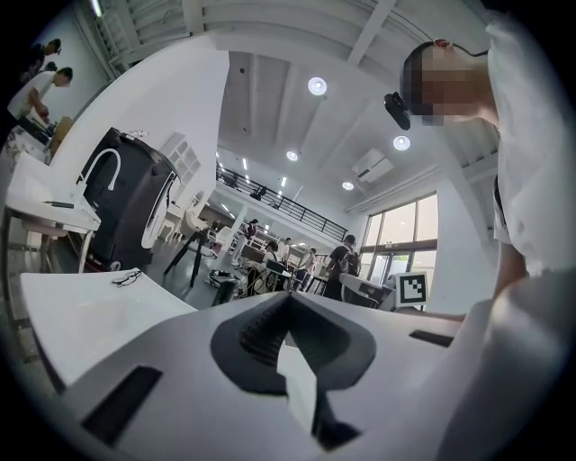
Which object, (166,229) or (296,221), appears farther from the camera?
(296,221)

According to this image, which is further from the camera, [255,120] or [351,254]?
[255,120]

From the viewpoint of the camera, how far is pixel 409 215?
377.4 centimetres

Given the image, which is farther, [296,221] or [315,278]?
[296,221]

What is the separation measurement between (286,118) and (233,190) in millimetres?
3780

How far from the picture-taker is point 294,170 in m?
6.832

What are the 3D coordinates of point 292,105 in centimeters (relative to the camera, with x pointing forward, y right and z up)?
(398.7, 17.4, 453.8)

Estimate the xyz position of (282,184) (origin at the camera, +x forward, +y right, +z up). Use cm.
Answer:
(783.2, -30.8, 266.4)

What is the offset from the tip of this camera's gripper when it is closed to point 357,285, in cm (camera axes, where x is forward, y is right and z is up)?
(15.5, 14.6, -7.1)

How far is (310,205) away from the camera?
6914mm

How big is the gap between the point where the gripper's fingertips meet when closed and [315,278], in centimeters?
263.1

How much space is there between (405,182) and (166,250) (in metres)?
6.557

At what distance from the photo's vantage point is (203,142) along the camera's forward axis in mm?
2426

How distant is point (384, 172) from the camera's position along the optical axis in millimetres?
4089

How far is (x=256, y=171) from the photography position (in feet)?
24.909

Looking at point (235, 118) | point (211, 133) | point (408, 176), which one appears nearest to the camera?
point (211, 133)

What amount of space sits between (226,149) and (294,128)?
168.83 inches

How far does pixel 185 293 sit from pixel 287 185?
7401 mm

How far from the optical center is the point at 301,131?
4895mm

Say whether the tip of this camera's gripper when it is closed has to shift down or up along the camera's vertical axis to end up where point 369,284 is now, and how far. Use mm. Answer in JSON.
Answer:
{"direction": "down", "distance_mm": 64}

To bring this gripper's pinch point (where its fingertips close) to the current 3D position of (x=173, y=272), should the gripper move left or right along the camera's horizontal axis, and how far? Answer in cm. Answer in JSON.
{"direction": "left", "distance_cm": 147.2}

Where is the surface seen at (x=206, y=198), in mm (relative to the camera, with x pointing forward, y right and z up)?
(3922, -2581, 972)

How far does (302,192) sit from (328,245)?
10.373 ft

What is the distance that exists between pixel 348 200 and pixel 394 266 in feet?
13.898

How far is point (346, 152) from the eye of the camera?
15.690ft

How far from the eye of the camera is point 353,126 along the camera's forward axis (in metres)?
3.779

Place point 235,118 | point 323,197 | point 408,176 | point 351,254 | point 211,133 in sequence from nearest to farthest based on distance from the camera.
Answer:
point 351,254, point 211,133, point 408,176, point 235,118, point 323,197
